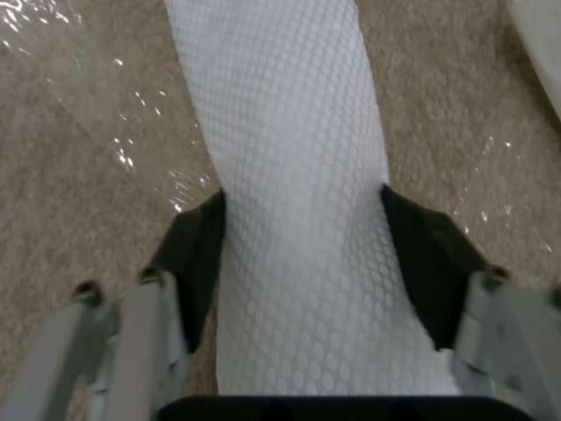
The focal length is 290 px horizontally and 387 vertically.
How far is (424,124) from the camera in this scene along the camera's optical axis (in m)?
0.136

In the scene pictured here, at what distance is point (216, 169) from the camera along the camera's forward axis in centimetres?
12.8

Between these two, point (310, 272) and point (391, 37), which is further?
point (391, 37)

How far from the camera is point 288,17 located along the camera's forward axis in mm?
121

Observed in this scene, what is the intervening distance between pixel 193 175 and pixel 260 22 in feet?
0.190

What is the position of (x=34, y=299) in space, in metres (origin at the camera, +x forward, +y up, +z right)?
(0.115, -0.027, -0.100)

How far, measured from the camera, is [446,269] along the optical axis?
3.21 inches

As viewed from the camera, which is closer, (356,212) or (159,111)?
(356,212)

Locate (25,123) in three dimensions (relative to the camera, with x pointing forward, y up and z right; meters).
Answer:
(0.132, 0.030, -0.118)

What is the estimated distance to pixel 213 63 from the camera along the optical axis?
0.126 m

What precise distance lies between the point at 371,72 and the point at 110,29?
0.431ft

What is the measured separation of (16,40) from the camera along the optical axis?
141 mm

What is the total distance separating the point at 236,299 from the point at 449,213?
9.7 centimetres

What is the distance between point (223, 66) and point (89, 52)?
0.233 feet

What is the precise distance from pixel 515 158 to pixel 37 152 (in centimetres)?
22.0

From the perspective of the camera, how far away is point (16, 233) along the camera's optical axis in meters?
0.121

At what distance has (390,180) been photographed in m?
0.133

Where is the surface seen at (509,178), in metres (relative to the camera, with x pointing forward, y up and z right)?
(0.129, 0.011, 0.105)

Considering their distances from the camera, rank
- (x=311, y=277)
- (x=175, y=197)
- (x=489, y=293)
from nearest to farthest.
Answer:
(x=489, y=293) < (x=311, y=277) < (x=175, y=197)

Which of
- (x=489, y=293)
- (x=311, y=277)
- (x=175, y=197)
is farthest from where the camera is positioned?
(x=175, y=197)

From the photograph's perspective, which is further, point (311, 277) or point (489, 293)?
point (311, 277)

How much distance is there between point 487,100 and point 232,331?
14.4cm

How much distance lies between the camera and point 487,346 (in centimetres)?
7.1
